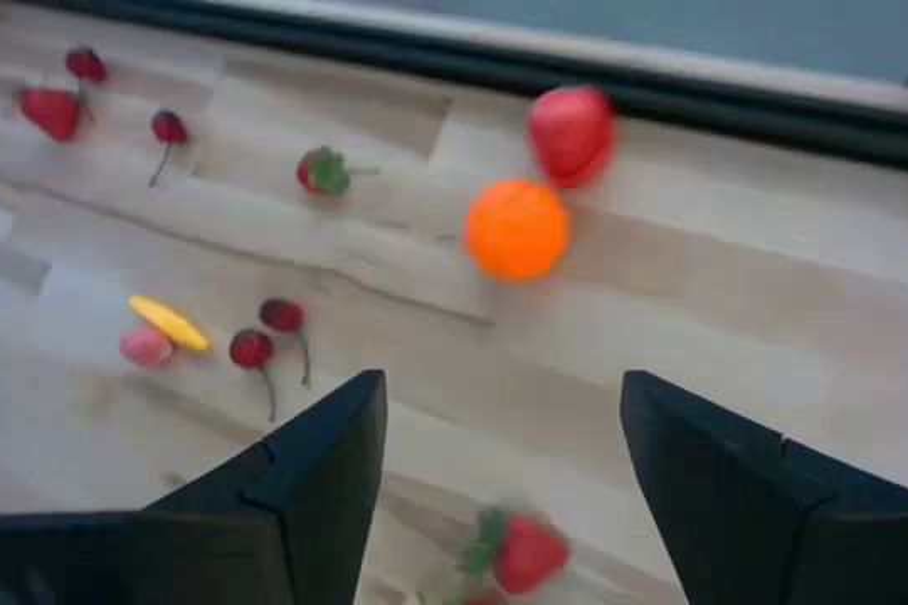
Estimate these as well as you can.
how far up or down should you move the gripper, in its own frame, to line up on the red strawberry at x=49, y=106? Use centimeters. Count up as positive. 4.9
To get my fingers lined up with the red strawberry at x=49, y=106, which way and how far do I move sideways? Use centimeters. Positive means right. -30.2
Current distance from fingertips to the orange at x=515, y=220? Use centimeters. 16.3
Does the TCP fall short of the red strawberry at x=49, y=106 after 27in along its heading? No
